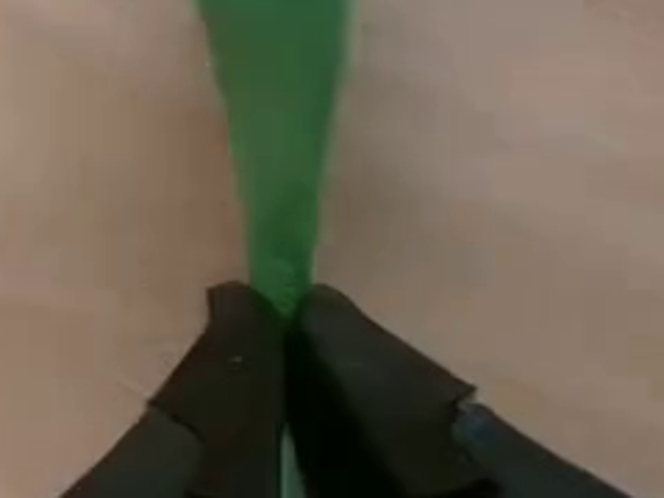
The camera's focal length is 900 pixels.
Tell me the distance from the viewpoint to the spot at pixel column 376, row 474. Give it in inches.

About 2.7 inches.

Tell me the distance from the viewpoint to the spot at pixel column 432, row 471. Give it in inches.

About 2.6 inches.

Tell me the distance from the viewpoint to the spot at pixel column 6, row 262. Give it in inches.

About 4.3 inches.

